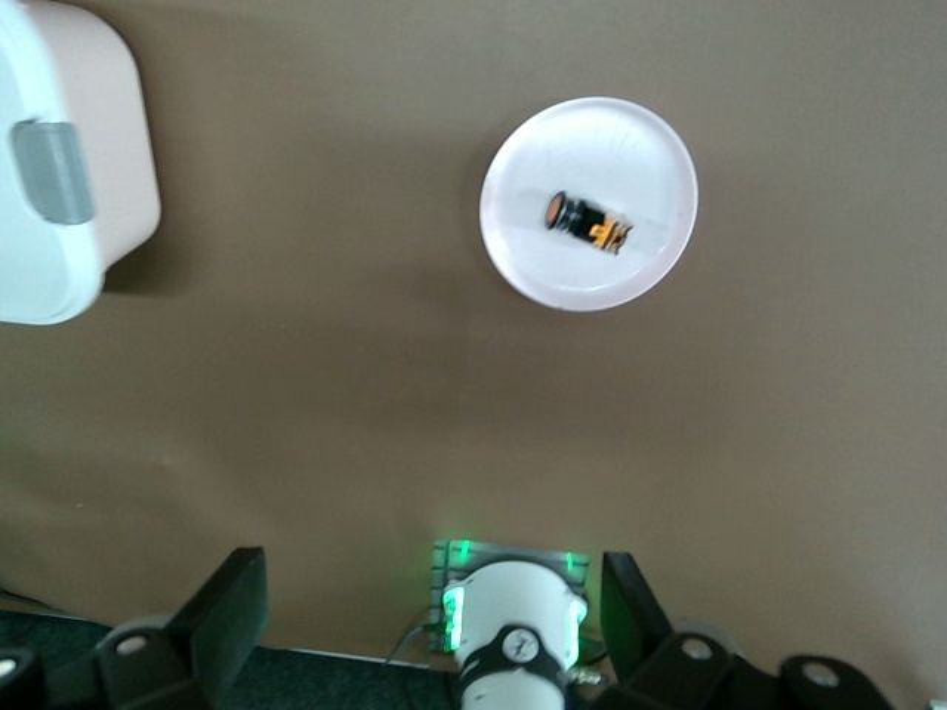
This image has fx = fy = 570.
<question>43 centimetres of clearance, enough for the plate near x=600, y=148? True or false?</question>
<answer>true</answer>
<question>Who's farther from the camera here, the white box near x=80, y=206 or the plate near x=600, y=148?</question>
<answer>the plate</answer>
